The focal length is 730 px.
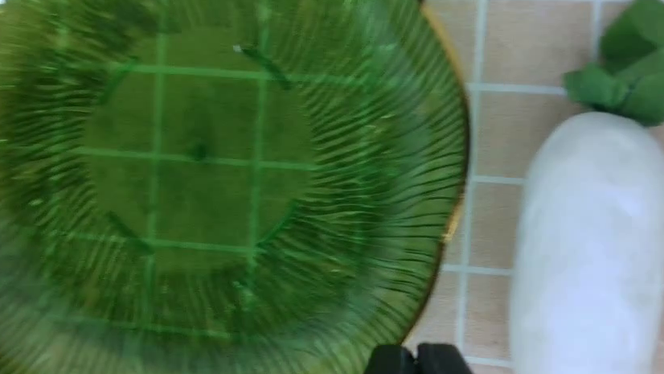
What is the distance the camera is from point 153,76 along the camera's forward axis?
1.133 ft

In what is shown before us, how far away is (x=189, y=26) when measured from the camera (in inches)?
13.40

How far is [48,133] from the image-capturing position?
351 mm

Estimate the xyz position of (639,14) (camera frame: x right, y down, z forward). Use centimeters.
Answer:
(12.5, -7.0, 29.1)

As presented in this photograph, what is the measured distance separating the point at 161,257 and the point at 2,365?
78 mm

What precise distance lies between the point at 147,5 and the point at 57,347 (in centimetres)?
15.7

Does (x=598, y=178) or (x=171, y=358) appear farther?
(x=171, y=358)

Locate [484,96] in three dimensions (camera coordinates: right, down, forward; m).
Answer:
(0.067, -0.040, 0.318)

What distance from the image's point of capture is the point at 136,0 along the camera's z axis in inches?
13.30

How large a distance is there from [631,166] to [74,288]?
0.248 metres

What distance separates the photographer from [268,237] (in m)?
0.333

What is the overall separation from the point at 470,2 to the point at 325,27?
0.065m

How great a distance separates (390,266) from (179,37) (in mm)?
143

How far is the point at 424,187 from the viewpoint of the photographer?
0.301 meters

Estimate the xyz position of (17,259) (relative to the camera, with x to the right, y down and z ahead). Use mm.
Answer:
(-142, 33, 343)

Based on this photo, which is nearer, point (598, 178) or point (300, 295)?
point (598, 178)

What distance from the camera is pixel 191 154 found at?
34.2 centimetres

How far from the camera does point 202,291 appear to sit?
339mm

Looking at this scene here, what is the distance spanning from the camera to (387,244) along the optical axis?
0.312m

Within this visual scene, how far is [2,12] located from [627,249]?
281 millimetres
